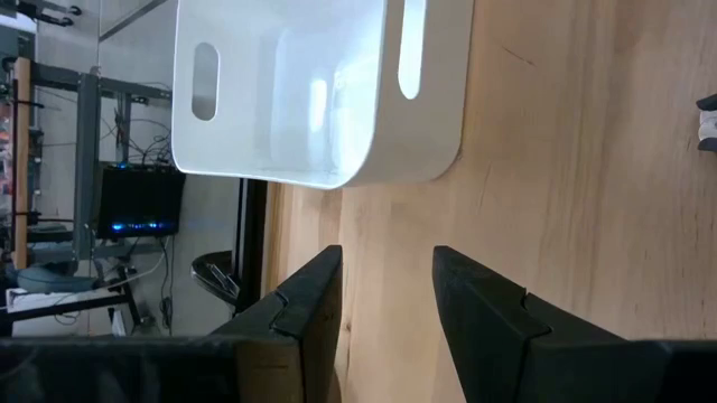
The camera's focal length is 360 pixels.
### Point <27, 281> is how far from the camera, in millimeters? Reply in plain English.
The z-distance from the camera to point <27, 281> is 2348 millimeters.

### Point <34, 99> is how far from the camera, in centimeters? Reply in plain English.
Point <34, 99> sits 233.1 centimeters from the camera.

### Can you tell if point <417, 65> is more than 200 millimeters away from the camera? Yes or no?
No.

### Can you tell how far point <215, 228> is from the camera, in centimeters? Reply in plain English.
Measured from the camera, point <215, 228> is 218.1 centimeters away.

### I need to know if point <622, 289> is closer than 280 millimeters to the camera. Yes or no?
Yes.

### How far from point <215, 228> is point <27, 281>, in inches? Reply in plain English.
Measured point to point, point <27, 281> and point <215, 228> are 53.7 inches apart.

